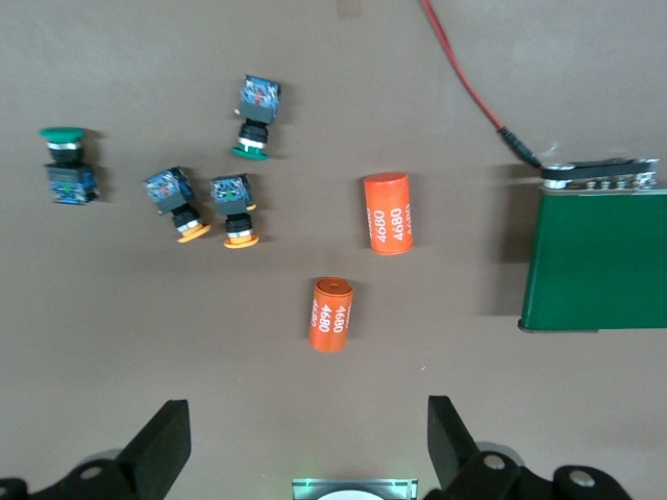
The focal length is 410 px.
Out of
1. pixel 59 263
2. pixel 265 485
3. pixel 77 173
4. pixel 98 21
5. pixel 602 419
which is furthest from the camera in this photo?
pixel 265 485

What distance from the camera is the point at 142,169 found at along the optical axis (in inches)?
17.61

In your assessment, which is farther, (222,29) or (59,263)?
(59,263)

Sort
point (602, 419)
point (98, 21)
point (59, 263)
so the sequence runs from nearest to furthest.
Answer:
point (98, 21) → point (59, 263) → point (602, 419)

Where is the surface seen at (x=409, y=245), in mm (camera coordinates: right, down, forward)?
(78, -10, 438)

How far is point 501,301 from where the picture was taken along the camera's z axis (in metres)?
0.499

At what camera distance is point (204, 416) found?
1.890ft

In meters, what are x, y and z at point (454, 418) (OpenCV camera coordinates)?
(0.039, 0.053, 0.131)

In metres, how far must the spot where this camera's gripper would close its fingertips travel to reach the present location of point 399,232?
0.285

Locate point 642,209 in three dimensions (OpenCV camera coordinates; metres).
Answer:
(0.292, -0.043, 0.382)

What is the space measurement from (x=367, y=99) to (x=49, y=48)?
1.060 feet

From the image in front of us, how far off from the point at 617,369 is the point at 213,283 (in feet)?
1.778

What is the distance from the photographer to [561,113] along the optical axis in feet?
1.366

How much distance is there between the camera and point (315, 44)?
0.397m

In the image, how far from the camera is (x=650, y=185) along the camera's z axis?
0.393 m

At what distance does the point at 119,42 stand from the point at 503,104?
0.394 meters

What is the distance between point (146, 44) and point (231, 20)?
3.54 inches

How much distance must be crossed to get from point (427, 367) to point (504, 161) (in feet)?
0.911

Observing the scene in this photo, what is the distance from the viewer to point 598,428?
1.881ft

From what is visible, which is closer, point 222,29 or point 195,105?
point 222,29

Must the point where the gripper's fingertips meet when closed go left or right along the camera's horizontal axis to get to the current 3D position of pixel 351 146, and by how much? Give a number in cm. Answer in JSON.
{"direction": "right", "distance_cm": 2.6}

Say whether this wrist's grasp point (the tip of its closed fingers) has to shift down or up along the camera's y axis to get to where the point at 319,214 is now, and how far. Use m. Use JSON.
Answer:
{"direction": "up", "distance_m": 0.109}

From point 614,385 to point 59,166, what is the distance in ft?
2.408

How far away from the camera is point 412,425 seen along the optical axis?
576 mm

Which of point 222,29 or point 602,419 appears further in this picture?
point 602,419

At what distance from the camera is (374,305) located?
506 millimetres

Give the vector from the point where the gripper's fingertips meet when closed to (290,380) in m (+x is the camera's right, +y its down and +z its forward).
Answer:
(-0.053, 0.110, 0.386)
